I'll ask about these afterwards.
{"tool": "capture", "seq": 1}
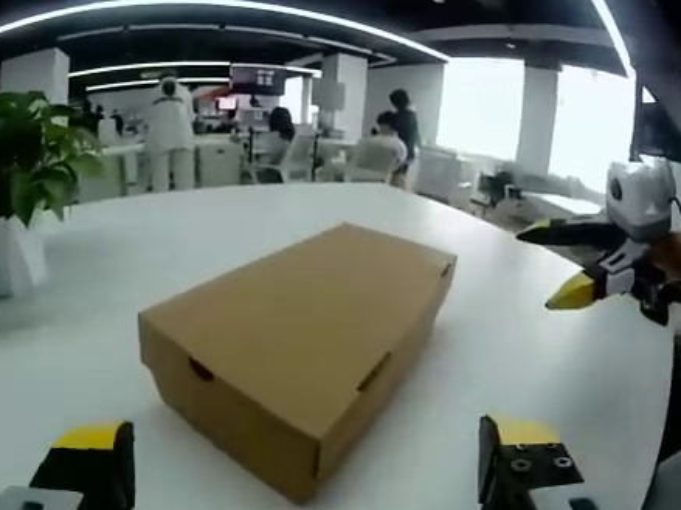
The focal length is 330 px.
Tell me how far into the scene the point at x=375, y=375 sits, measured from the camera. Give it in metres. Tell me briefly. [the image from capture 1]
0.180 m, roughly.
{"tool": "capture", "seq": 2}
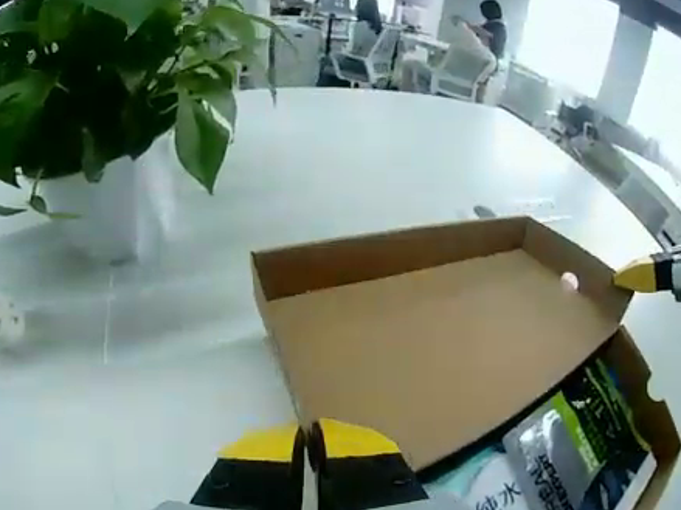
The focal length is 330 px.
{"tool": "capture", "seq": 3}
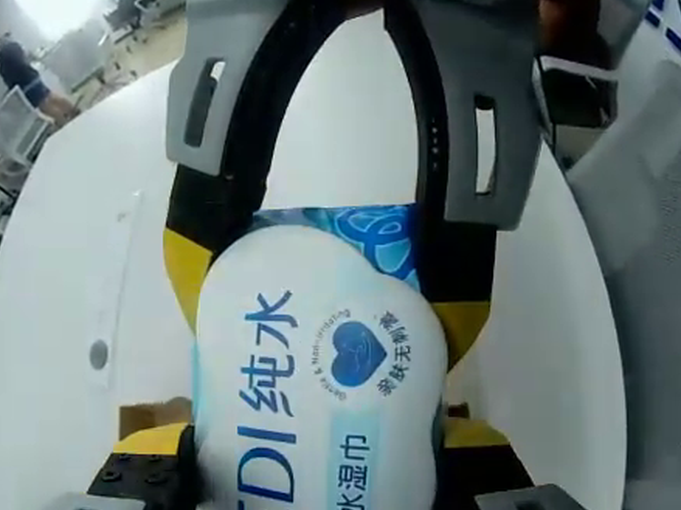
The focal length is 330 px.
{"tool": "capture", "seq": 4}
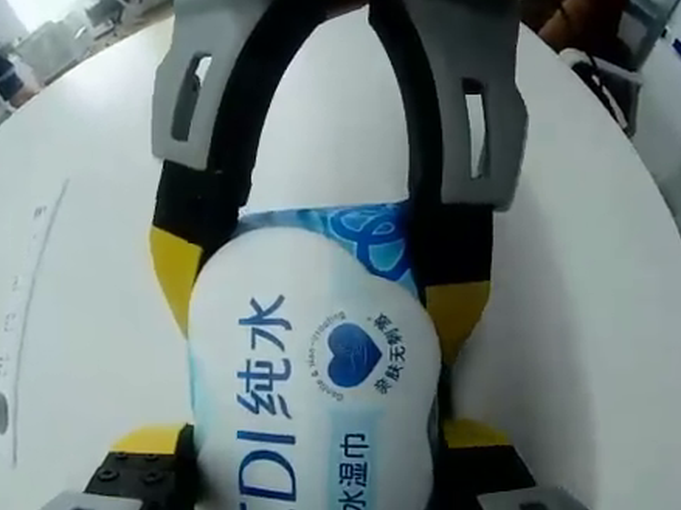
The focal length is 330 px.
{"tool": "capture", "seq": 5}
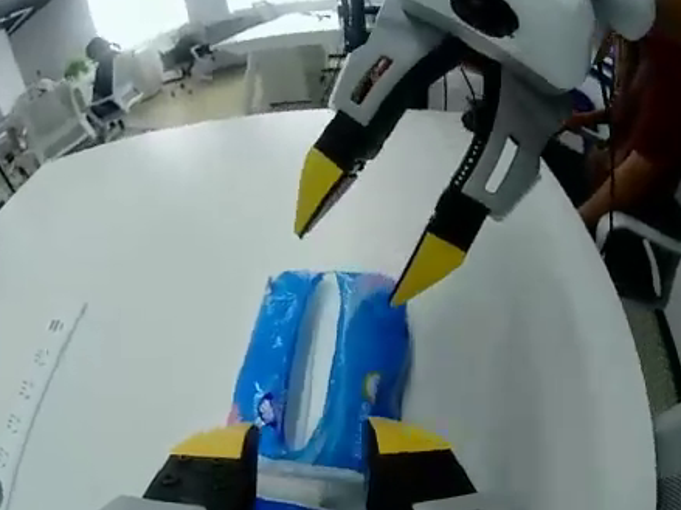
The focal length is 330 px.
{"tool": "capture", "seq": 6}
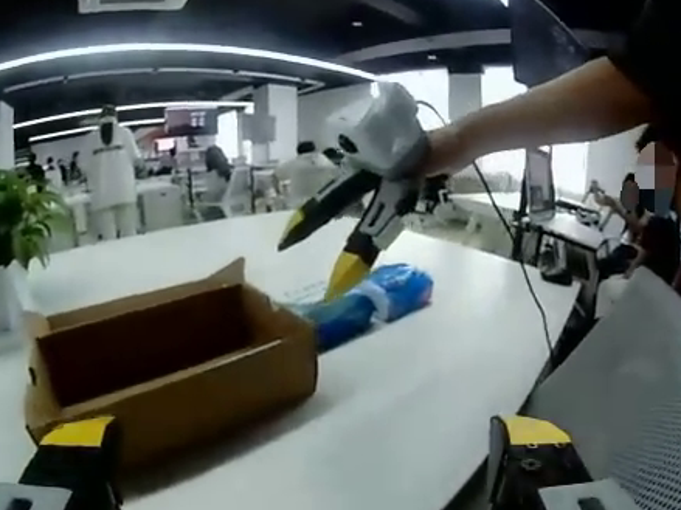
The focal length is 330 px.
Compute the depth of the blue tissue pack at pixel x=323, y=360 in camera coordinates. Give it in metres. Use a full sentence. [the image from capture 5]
The camera is 0.173 m from the blue tissue pack at pixel x=323, y=360.
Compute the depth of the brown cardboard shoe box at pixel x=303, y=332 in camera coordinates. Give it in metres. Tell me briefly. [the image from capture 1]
I'd estimate 0.205 m.
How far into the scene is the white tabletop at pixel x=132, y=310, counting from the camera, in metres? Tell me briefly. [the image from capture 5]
I'd say 0.267 m.
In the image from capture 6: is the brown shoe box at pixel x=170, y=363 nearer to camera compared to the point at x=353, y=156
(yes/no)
No
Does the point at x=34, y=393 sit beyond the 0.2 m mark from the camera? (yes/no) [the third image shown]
Yes
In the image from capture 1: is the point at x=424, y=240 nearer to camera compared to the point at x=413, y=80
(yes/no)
Yes
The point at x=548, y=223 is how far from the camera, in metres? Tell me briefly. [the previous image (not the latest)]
0.329 m or so.
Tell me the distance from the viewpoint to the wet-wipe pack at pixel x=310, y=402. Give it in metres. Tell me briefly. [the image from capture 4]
Its depth is about 0.077 m.
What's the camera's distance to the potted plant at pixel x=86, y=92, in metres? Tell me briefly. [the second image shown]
0.156 m.
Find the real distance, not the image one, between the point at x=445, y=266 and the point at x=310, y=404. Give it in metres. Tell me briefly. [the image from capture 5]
Just about 0.096 m.
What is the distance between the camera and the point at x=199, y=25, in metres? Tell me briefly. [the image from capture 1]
I'd say 4.014 m.
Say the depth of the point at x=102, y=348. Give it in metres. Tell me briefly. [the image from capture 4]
0.165 m or so.
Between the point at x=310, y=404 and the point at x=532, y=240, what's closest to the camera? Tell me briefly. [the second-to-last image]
The point at x=310, y=404 is the nearer one.
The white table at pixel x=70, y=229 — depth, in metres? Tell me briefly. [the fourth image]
Somewhere near 0.216 m.
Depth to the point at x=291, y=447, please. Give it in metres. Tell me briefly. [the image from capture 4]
0.074 m from the camera.
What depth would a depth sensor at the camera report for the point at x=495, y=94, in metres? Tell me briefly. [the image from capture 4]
The point at x=495, y=94 sits about 0.071 m away.
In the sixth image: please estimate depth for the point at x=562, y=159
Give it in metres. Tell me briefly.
That's 3.693 m.
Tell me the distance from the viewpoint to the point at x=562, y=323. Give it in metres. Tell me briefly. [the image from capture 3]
0.257 m or so.
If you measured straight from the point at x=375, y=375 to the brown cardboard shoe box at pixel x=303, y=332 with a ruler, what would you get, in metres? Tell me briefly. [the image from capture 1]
Estimated: 0.055 m.
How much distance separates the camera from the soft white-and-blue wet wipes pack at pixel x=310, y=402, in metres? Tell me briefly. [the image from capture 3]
Depth: 0.078 m.
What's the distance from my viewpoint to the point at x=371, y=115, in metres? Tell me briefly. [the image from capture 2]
0.687 m or so.
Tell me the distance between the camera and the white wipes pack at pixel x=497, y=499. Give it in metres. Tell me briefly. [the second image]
Around 0.135 m.
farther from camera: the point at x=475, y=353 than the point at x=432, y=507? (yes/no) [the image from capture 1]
Yes
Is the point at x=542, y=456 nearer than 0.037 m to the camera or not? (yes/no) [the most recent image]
No
